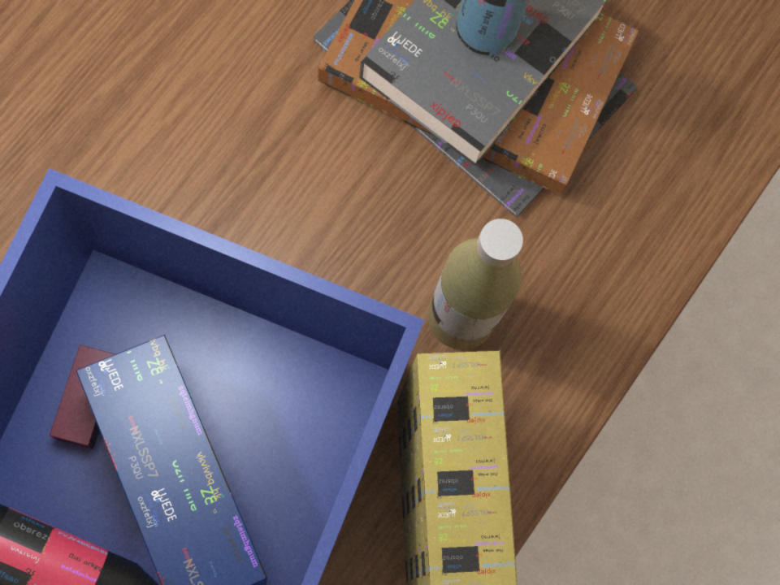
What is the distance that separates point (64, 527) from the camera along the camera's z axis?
102.0cm

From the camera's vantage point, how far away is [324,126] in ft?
3.696

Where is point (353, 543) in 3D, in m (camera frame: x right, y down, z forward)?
(-0.030, 0.209, 1.035)

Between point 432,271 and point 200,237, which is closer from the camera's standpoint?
point 200,237

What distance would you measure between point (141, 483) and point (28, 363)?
169mm

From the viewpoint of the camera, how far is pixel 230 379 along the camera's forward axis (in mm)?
1060

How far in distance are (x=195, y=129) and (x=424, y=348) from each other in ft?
0.935

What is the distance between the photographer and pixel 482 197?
111.9 centimetres

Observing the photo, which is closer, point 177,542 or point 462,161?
point 177,542

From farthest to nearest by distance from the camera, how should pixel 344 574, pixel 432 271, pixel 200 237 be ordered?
1. pixel 432 271
2. pixel 344 574
3. pixel 200 237

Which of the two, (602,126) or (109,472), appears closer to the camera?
(109,472)

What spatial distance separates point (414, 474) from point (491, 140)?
315 mm

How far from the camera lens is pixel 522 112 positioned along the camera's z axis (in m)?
1.101

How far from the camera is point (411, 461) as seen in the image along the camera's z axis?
94.4 centimetres

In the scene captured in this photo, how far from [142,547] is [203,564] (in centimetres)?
11.9

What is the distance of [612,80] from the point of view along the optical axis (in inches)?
43.87

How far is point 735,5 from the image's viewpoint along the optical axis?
1.184m

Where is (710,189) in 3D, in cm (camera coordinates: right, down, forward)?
(29.2, -9.4, 113.5)

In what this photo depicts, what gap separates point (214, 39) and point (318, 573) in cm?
52.2

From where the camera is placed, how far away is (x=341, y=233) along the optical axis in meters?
1.102

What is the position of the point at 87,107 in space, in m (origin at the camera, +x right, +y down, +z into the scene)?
(-0.271, -0.166, 1.116)

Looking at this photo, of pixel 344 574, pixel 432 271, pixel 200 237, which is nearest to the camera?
pixel 200 237

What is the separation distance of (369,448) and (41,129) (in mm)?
450
